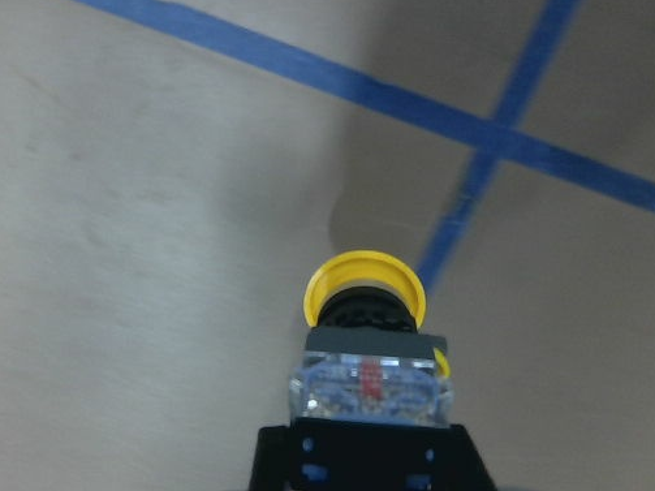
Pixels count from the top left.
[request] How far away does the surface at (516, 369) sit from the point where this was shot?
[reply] 23.5 centimetres
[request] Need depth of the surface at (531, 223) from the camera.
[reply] 21.0 centimetres
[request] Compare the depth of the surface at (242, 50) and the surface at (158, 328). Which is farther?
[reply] the surface at (158, 328)
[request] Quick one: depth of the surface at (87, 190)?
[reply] 20.1 centimetres
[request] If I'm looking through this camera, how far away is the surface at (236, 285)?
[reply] 21.7 centimetres
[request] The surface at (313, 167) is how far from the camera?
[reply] 19.9 centimetres
